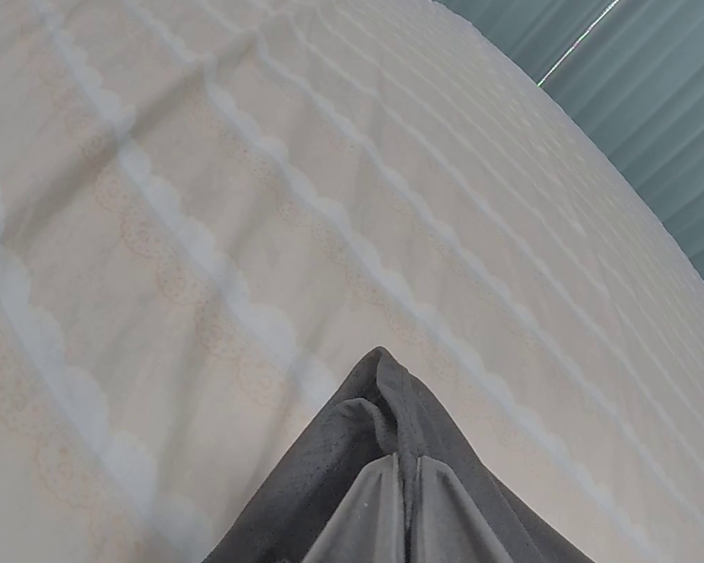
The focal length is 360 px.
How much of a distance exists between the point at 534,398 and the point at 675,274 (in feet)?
2.47

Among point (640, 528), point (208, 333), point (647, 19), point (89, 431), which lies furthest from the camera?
point (647, 19)

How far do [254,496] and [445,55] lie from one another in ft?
2.23

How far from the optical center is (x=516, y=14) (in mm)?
1165

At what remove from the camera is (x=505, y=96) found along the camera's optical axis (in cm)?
60.7

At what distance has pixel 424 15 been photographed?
700mm

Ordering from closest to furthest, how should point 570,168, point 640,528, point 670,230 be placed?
1. point 640,528
2. point 570,168
3. point 670,230

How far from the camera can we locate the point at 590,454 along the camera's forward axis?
0.649 feet

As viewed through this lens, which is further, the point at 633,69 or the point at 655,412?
the point at 633,69

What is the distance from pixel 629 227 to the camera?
1.905ft

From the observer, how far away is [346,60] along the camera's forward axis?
338mm

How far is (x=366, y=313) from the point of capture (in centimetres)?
18.2

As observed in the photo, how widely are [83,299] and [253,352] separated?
2.78 inches

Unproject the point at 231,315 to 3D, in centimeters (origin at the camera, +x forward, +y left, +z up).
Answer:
(15.1, 5.1, -1.4)

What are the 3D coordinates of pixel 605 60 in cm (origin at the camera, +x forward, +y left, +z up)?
(104.0, -94.4, 86.1)

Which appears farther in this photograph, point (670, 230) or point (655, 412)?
point (670, 230)

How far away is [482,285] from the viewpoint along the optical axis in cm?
23.9

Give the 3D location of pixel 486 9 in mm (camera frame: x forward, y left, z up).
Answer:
(1224, -529, 1150)

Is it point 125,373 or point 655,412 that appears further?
point 655,412

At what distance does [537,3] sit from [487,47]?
22.30 inches

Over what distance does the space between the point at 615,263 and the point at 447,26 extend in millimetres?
715

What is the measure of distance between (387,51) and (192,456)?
1.549 ft

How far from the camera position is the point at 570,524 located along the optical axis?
161 millimetres
